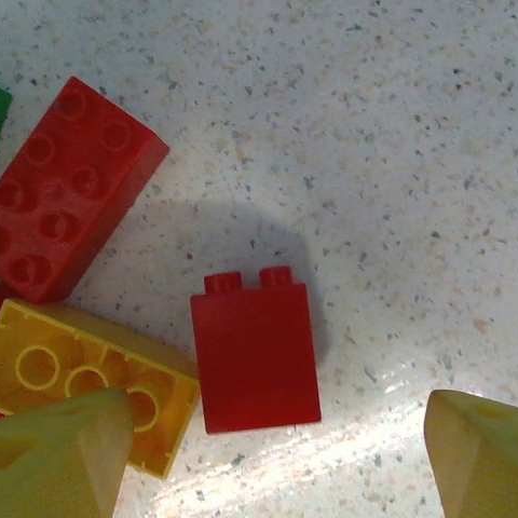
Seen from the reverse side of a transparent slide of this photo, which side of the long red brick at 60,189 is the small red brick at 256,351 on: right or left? left
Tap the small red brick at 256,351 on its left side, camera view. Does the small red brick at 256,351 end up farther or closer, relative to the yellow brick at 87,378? farther
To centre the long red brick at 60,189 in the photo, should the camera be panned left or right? left
